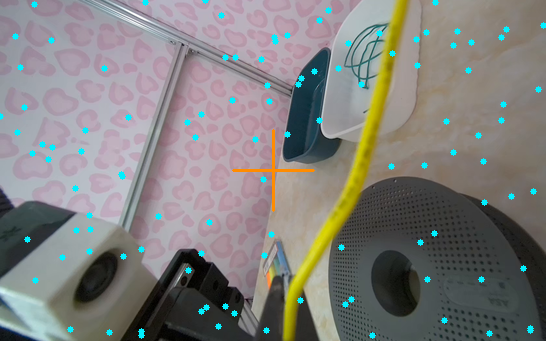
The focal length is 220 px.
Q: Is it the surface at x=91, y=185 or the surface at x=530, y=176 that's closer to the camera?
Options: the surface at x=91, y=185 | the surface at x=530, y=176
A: the surface at x=530, y=176
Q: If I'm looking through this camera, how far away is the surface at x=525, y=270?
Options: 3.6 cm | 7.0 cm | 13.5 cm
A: 13.5 cm
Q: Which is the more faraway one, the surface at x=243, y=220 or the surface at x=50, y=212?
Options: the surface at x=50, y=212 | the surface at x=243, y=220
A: the surface at x=243, y=220
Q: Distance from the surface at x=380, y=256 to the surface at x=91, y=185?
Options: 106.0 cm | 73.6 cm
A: 73.6 cm
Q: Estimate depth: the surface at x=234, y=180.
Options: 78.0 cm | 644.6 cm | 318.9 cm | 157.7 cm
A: 78.0 cm
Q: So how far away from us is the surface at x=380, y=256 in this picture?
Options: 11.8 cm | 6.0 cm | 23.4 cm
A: 23.4 cm
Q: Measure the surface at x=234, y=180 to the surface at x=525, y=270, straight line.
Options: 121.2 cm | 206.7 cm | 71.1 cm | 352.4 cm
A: 71.1 cm
